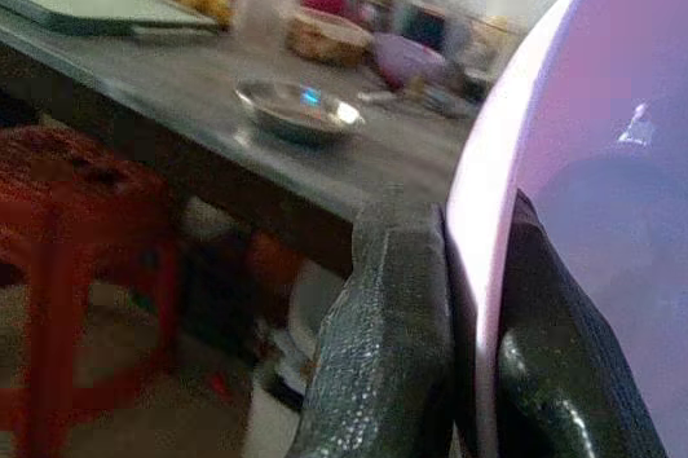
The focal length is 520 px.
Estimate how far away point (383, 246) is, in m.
0.070
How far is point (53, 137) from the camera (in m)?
0.876
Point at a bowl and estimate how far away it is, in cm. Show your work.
Pixel: (283, 104)
Edge pixels: (241, 101), (358, 125)
Size in pixels = √((358 - 241)² + (125 - 101)²) = 119 px
True size ≈ 12.2 cm
Distance = focal length · true size / size in pixels = 520 · 12.2 / 119 = 53.3 cm
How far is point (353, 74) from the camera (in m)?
0.880
